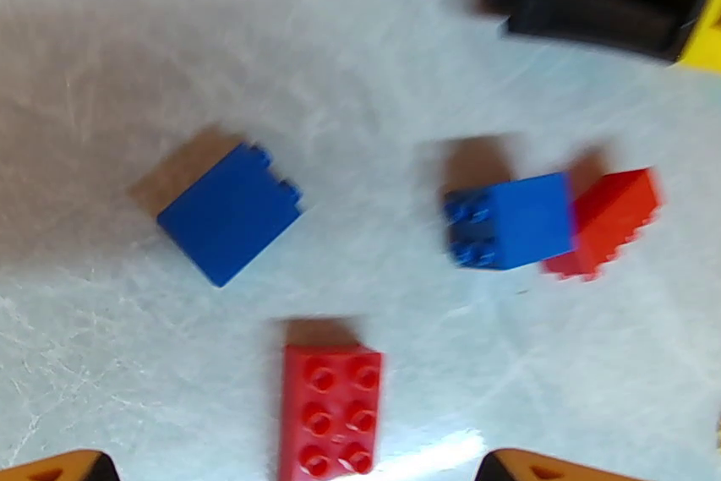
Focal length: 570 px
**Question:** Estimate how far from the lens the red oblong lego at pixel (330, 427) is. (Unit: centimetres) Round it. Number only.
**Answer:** 18

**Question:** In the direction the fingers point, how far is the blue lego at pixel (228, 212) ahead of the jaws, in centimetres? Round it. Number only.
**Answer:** 10

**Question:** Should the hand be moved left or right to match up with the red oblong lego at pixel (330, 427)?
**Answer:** right

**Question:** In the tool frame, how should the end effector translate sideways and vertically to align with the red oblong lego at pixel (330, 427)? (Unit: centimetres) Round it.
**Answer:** 2 to the right, 7 down

